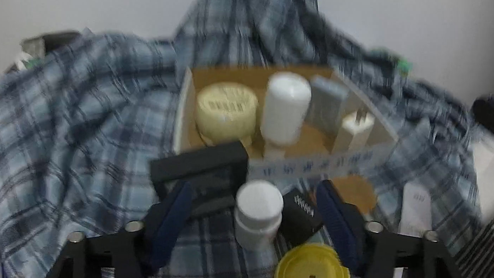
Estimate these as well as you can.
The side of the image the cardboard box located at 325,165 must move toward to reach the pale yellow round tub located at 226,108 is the left.
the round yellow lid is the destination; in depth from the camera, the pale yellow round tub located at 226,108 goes closer
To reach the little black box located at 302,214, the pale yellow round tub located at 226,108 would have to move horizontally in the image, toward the right.
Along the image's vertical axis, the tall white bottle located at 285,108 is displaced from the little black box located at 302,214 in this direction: up.
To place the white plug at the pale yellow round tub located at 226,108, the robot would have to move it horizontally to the left in the image.
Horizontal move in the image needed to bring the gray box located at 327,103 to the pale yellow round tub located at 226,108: left.
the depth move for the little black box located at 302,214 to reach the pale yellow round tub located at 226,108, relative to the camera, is farther
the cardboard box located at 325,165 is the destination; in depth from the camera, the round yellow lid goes farther
